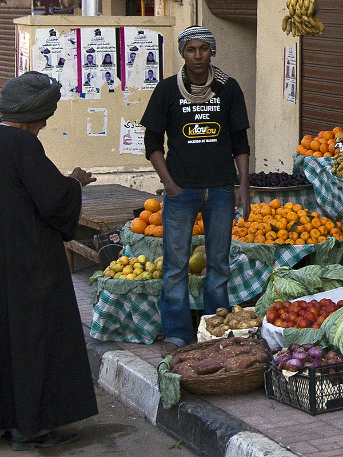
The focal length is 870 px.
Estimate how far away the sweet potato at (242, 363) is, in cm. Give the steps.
Edge pixels: (223, 367), (256, 357)
Physical size ≈ 19.2 cm
Size in the image = √((256 − 223)² + (367 − 357)²) = 34 px
Depth = focal length × physical size / size in the image = 870 × 19.2 / 34 = 491.3 cm
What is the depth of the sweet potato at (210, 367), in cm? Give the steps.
Edge pixels: (194, 366), (222, 366)
Physical size ≈ 15.6 cm
Size in the image = 222 − 194 = 28 px
Depth = focal length × physical size / size in the image = 870 × 15.6 / 28 = 484.7 cm
